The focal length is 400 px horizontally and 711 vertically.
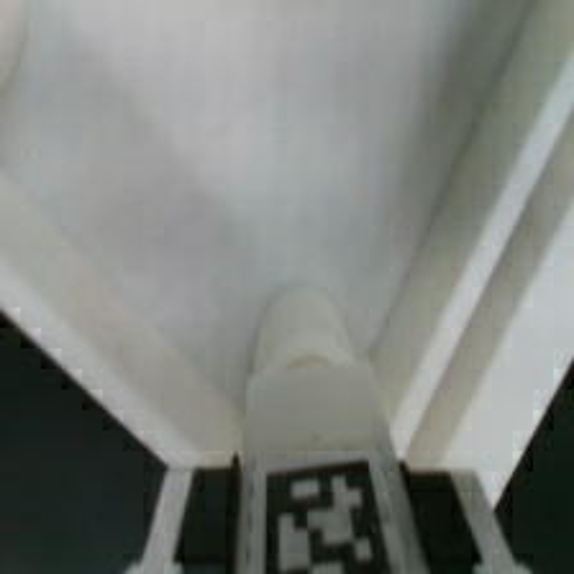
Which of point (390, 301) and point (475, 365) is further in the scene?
point (390, 301)

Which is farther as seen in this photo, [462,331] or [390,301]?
[390,301]

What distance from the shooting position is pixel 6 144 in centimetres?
11.7

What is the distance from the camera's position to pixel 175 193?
0.12 metres

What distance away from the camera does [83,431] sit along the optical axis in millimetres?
137

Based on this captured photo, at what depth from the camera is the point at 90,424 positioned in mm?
137

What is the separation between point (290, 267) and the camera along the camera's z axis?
131 millimetres

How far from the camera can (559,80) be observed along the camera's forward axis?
108 mm

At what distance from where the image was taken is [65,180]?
0.12 metres

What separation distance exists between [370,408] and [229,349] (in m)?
0.07

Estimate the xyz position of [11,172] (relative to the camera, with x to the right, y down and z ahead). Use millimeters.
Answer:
(-82, -18, 118)

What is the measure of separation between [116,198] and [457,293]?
3.98 inches

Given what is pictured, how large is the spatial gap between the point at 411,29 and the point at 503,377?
0.207 feet

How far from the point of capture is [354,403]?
76 mm

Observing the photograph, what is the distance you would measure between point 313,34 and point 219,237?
1.77 inches

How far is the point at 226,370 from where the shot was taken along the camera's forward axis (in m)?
0.14

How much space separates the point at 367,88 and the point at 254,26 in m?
0.04

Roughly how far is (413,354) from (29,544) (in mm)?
137

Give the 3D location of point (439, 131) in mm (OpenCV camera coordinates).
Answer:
(46, -27, 127)

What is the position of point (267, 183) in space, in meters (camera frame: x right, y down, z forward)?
(-0.007, -0.017, 0.126)
